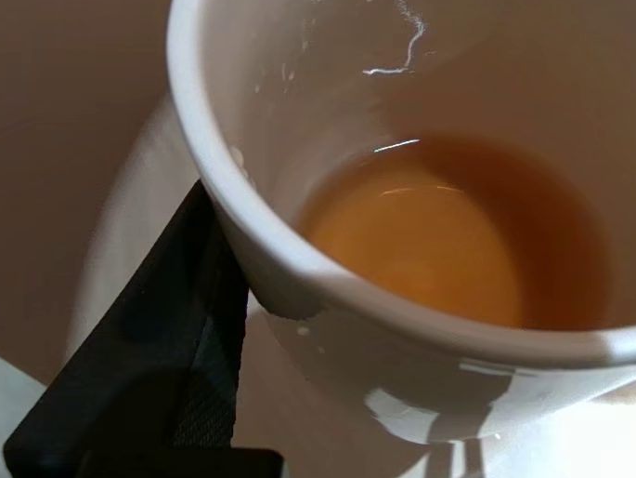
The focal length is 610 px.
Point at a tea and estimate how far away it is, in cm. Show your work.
Pixel: (481, 211)
Endpoints: (318, 190), (608, 263)
Span in the image = √((608 - 318)² + (263 - 190)²) = 299 px
Real span ≈ 7.7 cm
Distance from the camera = focal length · real span / span in the image = 610 · 7.7 / 299 = 15.7 cm
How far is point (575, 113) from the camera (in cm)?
14.7
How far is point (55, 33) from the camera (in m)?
0.385
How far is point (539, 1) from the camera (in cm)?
13.6
